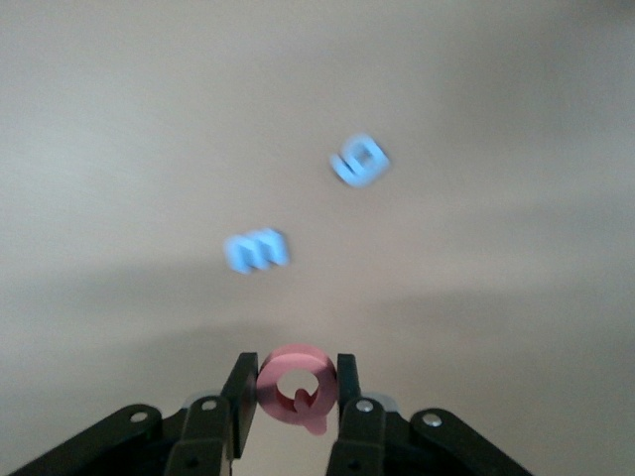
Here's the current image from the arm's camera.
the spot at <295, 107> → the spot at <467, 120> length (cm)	11.8
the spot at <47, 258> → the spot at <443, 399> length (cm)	31.1
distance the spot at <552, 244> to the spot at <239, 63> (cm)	25.1
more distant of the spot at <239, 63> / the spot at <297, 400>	spot at <239, 63>
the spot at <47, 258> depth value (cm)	27.8
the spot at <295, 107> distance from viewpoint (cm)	26.0
